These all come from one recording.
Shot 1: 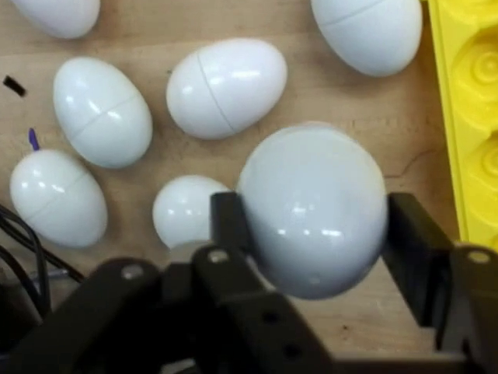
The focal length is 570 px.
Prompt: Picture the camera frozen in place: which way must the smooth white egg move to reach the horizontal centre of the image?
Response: Right.

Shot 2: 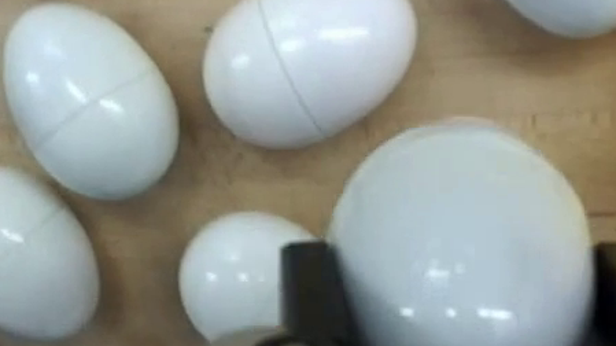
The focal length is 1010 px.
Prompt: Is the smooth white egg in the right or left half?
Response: Left.

